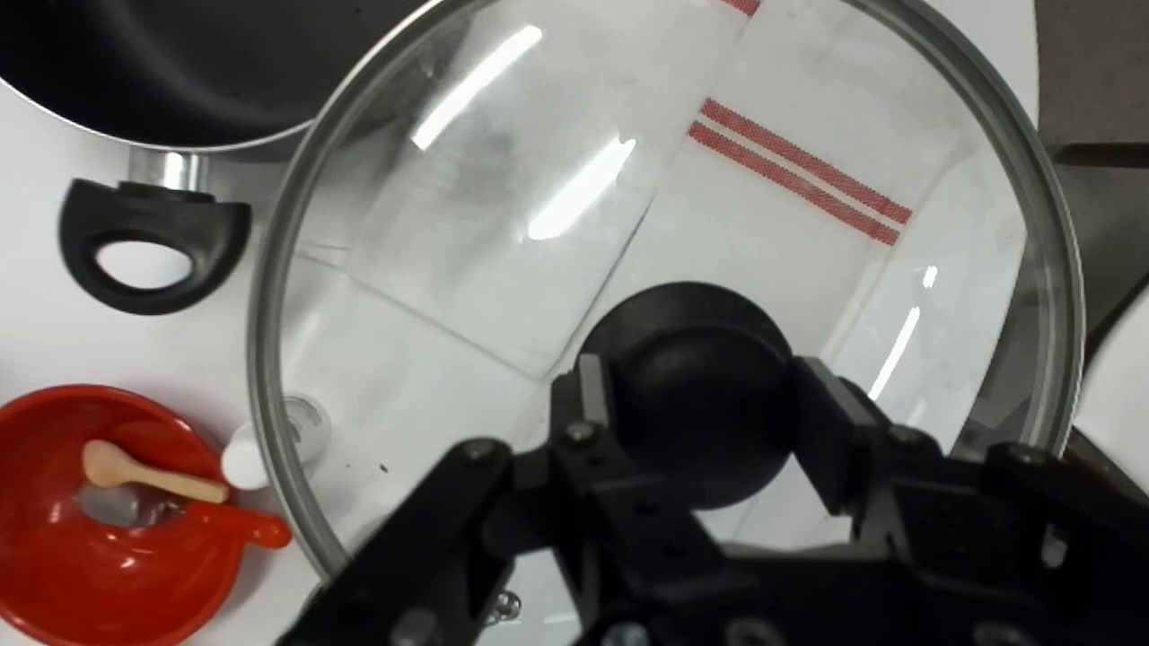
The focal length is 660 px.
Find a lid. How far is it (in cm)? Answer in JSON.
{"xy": [776, 151], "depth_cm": 38.9}
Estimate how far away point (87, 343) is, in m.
0.42
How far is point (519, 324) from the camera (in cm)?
40.9
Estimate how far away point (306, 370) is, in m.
0.42
